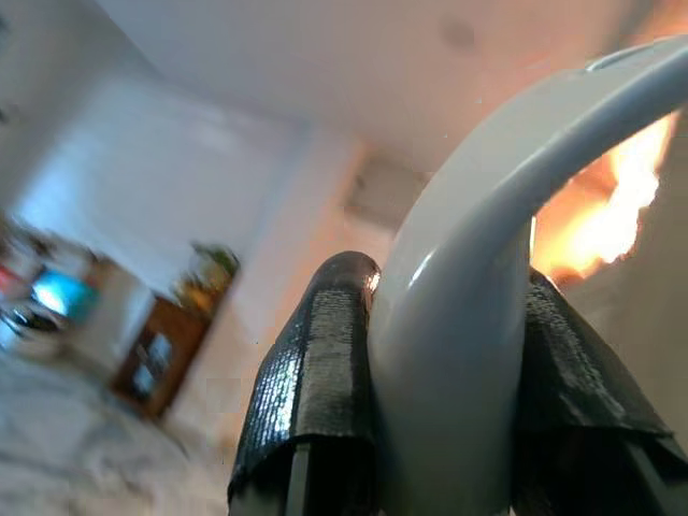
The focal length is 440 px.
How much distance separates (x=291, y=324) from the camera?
0.066 metres

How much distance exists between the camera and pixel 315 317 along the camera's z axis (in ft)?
0.212

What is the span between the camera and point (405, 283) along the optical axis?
0.186ft

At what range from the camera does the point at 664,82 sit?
2.40 inches

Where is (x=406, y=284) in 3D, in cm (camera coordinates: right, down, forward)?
(0.8, 0.4, 5.7)

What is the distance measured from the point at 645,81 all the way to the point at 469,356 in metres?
0.046

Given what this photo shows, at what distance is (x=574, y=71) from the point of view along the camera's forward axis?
6.9 centimetres

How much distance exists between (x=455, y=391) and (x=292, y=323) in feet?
0.083

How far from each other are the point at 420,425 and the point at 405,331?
0.013 m

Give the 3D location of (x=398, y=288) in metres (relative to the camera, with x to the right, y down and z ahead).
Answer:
(0.007, 0.005, 0.058)

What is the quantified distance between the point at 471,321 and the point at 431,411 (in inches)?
0.52

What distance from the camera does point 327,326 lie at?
6.3 cm

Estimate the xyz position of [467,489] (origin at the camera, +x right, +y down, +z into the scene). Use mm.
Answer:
(16, 33, 60)

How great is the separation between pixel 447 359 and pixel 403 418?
0.034 ft

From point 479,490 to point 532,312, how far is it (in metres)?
0.027

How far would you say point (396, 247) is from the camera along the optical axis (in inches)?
2.43

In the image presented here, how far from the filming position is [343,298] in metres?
0.068

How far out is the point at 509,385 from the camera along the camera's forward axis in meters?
0.057
